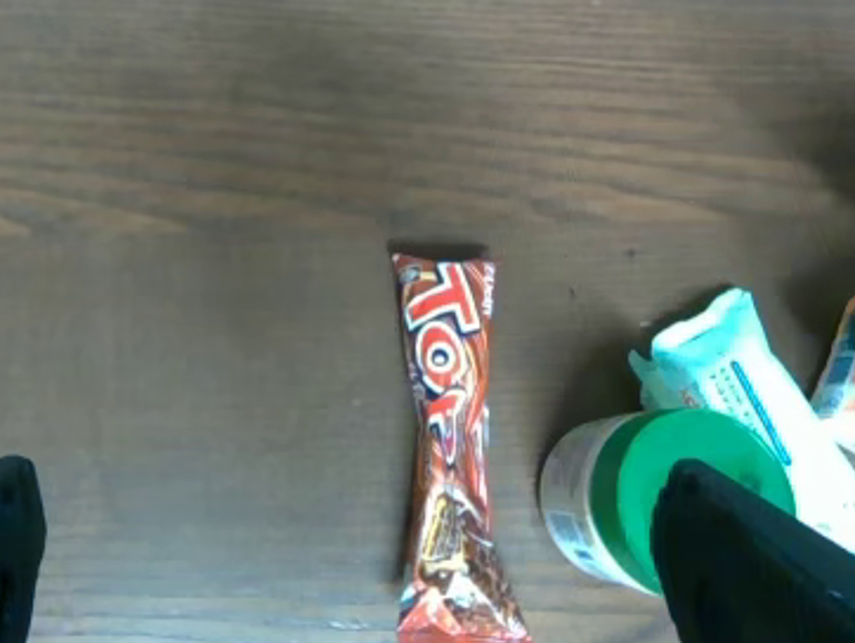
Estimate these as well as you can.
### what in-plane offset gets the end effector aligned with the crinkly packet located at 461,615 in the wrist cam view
right by 4.5 cm / down by 18.8 cm

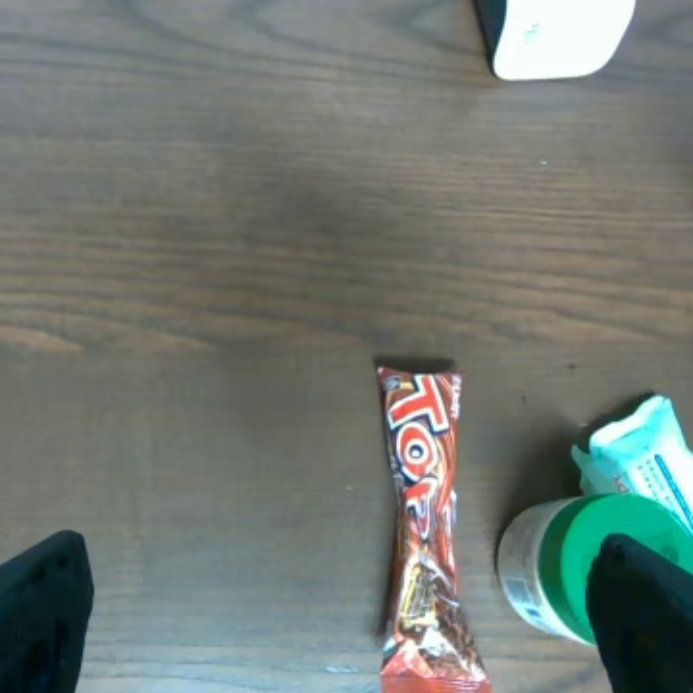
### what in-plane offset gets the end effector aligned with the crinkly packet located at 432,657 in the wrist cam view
right by 4.5 cm / down by 18.6 cm

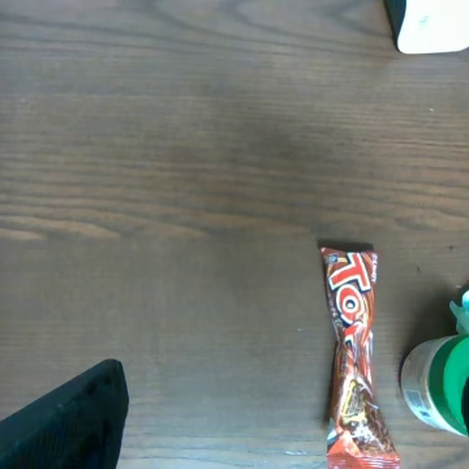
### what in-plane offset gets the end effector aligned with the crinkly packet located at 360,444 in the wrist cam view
right by 4.7 cm / down by 18.7 cm

